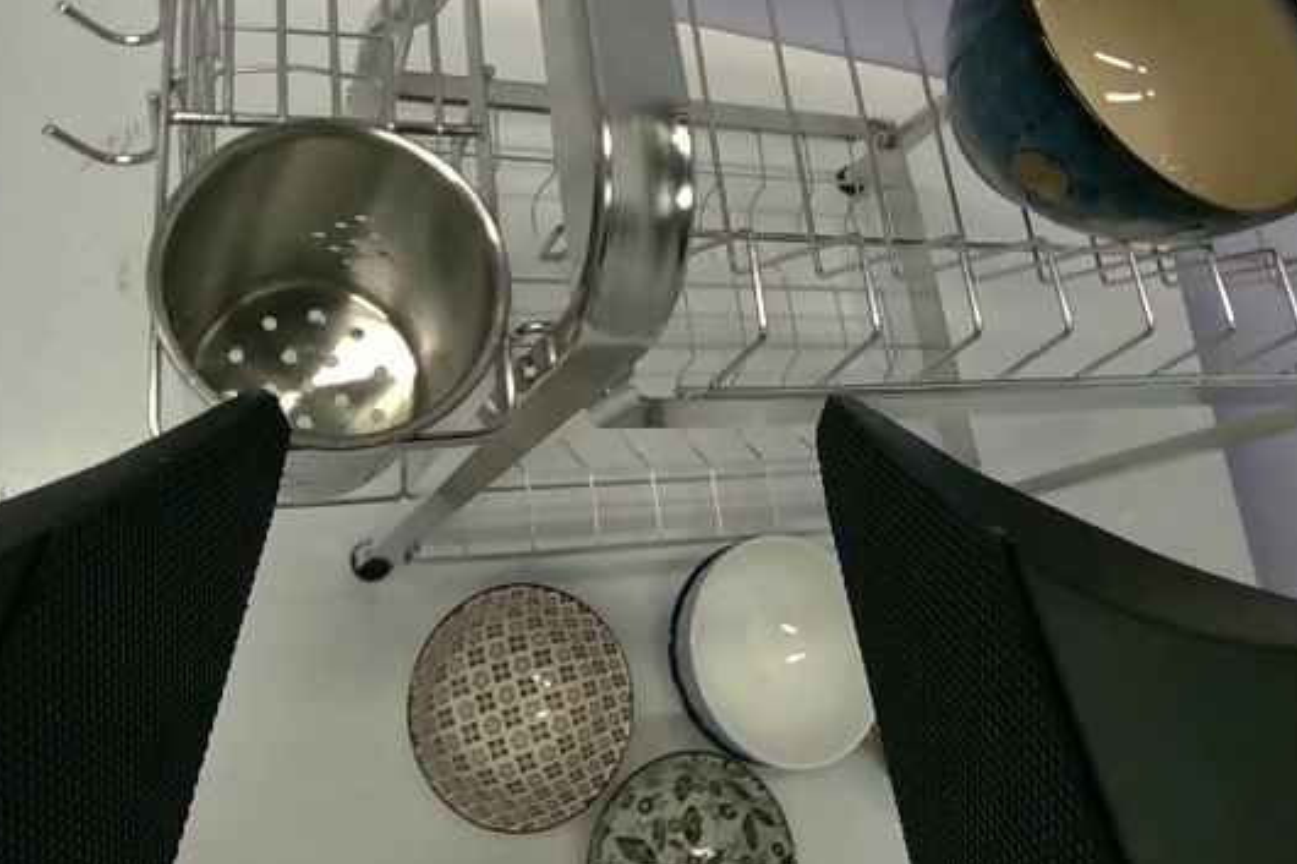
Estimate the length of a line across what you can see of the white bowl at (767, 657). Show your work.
True size ≈ 11.6 cm
Edge pixels: (736, 543), (793, 769)
Size in the image = √((793 - 736)² + (769 - 543)²) = 233 px
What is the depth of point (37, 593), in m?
0.083
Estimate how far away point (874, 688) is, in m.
0.119
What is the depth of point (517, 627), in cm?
51.2
